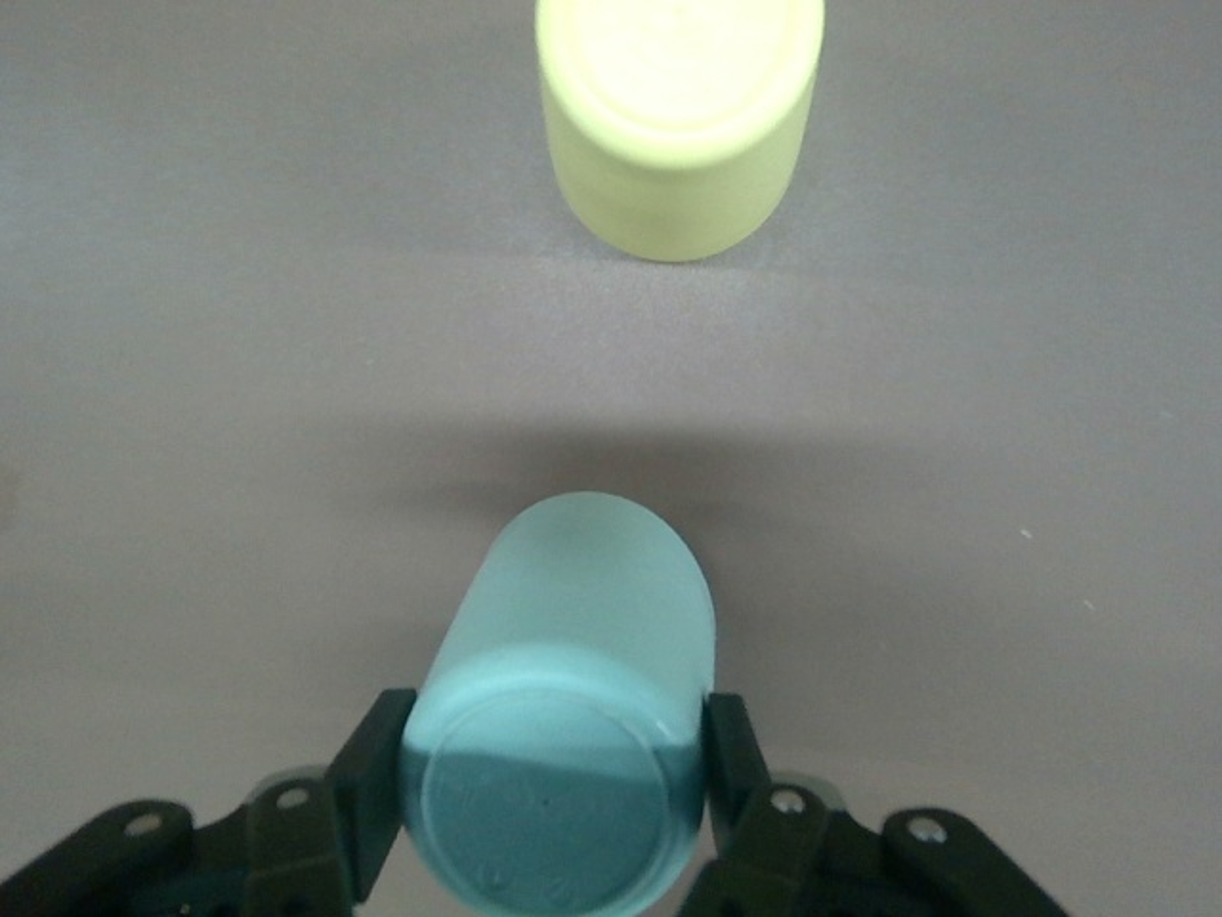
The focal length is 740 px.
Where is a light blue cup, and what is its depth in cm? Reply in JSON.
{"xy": [554, 774], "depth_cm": 12.6}
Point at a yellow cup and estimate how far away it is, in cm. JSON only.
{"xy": [676, 100], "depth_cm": 14.3}
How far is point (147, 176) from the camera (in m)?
0.234
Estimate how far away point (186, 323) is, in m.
0.241
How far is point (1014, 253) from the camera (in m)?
0.222
